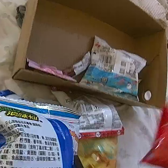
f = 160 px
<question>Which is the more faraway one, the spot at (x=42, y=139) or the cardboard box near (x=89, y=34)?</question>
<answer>cardboard box near (x=89, y=34)</answer>
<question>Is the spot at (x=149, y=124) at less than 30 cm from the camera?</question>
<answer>No.</answer>
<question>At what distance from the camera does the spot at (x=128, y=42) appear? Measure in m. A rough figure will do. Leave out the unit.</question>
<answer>0.40</answer>
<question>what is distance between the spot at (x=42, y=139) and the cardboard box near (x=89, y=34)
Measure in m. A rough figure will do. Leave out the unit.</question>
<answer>0.29</answer>
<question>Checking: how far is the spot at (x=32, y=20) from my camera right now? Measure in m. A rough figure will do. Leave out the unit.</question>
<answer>0.18</answer>
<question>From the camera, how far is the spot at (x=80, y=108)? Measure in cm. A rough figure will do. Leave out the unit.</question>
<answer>23</answer>
